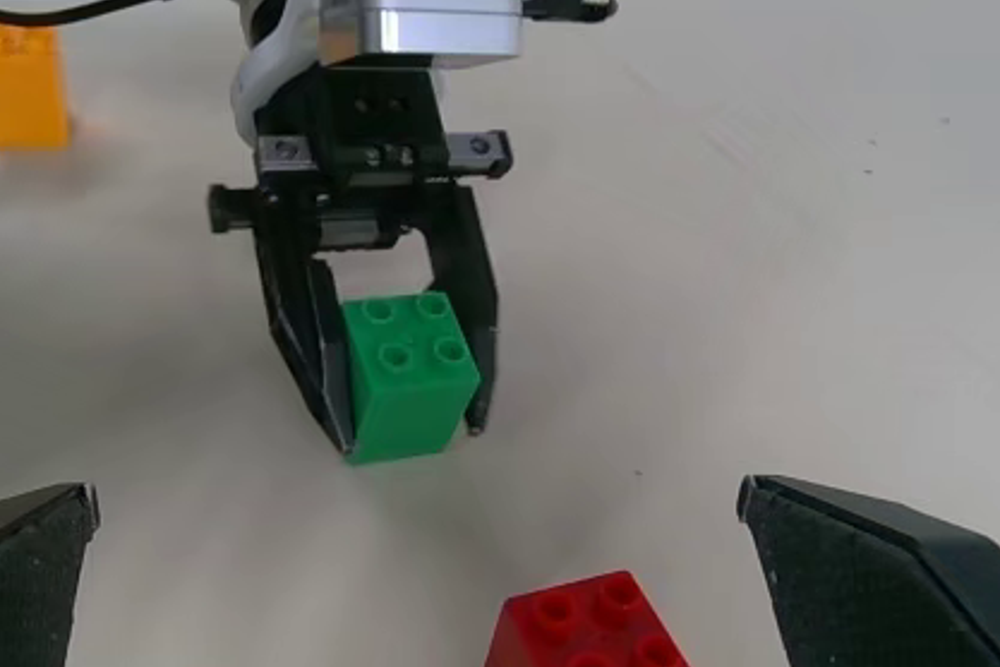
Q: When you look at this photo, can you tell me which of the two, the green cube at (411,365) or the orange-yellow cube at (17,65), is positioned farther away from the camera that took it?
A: orange-yellow cube
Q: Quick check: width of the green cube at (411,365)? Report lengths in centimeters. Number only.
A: 3.4
